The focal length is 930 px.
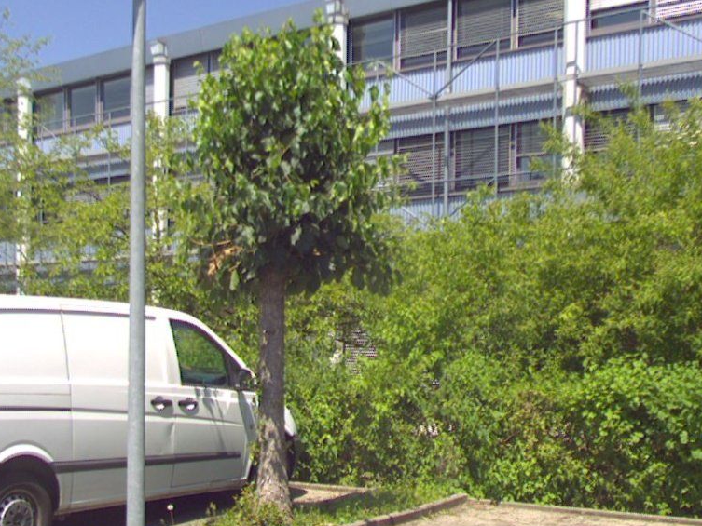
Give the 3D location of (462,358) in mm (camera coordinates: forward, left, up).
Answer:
(11015, -1302, -1098)

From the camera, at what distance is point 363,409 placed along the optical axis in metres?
9.80

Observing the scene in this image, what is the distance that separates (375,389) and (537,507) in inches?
84.6

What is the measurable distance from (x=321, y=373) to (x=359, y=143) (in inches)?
165

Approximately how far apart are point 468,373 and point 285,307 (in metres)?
3.49

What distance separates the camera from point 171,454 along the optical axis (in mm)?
7442

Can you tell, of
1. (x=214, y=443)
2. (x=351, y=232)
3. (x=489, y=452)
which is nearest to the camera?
(x=351, y=232)

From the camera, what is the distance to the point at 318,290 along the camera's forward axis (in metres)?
7.25

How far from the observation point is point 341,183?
635 centimetres

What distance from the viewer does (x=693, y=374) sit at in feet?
27.7

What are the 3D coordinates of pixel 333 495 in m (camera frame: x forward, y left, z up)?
(9.54, 0.19, -2.36)

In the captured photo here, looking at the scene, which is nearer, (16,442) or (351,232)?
(16,442)

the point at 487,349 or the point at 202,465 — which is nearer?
the point at 202,465

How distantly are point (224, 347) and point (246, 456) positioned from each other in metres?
1.01

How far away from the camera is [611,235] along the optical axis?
945 cm

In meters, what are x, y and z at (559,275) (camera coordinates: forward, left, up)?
(10.19, -2.21, -0.14)

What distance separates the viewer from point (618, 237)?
951cm

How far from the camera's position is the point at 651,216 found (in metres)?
9.24

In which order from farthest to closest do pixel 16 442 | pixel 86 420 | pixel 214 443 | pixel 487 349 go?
pixel 487 349
pixel 214 443
pixel 86 420
pixel 16 442

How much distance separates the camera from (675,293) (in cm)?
894

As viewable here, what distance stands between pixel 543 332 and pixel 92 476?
5.44m

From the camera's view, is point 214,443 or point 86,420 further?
point 214,443

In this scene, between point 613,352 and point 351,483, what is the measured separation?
2.99 metres
